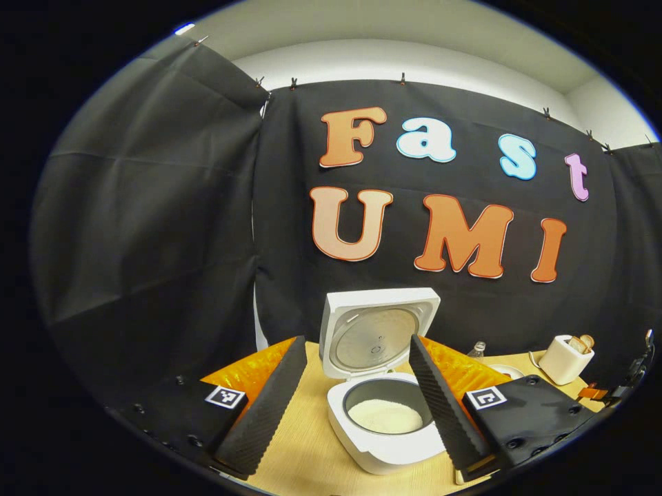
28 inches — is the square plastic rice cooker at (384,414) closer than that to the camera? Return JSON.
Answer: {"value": true}
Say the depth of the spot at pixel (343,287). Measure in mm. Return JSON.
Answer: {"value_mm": 884}
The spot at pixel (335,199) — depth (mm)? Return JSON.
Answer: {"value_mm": 844}
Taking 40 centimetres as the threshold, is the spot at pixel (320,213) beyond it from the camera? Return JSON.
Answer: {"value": true}
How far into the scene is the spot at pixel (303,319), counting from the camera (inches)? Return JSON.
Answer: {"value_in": 40.3}
